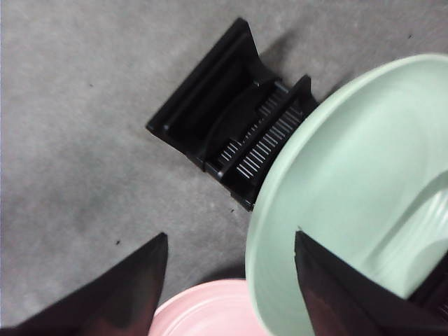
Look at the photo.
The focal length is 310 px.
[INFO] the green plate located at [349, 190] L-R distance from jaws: Right by 3.1 inches
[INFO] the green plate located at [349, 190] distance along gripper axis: 3.3 inches
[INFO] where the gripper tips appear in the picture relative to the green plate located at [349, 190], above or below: Below
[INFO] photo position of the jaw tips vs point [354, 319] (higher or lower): Higher
